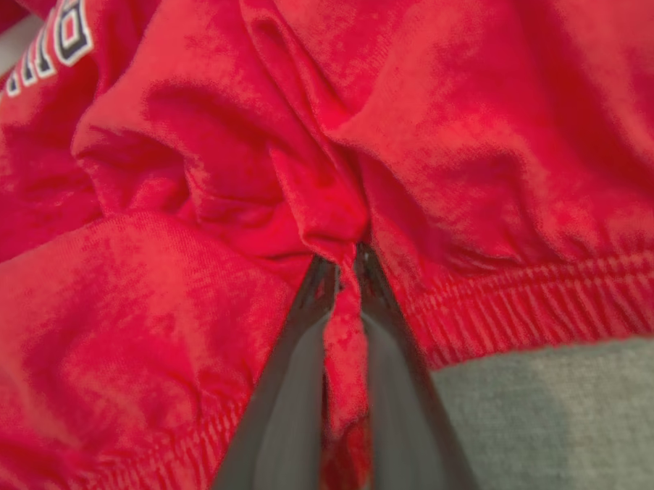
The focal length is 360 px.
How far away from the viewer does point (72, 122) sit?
0.352 ft

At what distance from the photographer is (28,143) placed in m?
0.11

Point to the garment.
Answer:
(485, 153)

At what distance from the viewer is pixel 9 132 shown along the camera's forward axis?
102 millimetres

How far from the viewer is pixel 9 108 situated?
0.332ft

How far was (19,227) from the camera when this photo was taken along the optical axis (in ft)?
0.38

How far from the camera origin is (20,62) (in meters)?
0.10

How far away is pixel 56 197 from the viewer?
0.385 ft
